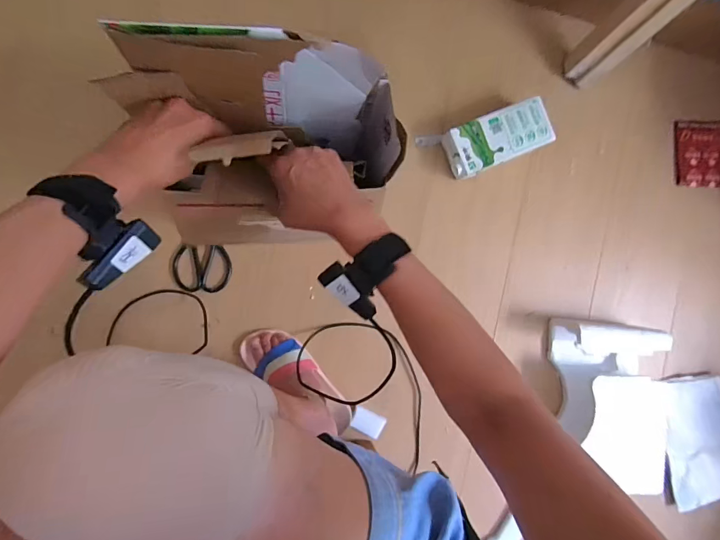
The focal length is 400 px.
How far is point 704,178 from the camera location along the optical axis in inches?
34.47

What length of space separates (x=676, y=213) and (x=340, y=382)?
0.796m

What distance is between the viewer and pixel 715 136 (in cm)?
86.5

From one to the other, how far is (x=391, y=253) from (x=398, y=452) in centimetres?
50.5

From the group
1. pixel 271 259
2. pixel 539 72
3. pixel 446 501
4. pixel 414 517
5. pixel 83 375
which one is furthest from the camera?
pixel 539 72

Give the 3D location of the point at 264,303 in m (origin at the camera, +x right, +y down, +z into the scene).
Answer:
(-0.180, 0.064, 0.755)

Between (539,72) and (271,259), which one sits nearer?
(271,259)

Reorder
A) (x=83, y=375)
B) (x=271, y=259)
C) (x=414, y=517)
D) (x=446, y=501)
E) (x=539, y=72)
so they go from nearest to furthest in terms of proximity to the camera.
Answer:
(x=83, y=375), (x=414, y=517), (x=446, y=501), (x=271, y=259), (x=539, y=72)

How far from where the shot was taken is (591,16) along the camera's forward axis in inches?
30.16

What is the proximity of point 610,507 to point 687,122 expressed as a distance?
0.954 meters

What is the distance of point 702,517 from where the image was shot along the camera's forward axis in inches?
32.93

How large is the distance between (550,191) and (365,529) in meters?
0.736

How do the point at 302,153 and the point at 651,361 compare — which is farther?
the point at 651,361

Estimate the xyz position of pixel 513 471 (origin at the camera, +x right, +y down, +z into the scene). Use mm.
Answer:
(115, 150, 299)

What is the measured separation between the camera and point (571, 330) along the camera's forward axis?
76.5cm

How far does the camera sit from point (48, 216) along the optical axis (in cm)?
28.5

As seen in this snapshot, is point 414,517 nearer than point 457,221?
Yes

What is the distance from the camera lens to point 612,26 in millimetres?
735

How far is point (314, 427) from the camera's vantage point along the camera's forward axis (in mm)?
534

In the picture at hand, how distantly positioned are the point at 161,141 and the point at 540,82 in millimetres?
781

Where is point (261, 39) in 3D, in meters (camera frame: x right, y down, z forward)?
(-0.083, -0.195, 0.338)

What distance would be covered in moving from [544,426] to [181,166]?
0.384 meters

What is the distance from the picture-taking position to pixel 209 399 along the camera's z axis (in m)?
0.273
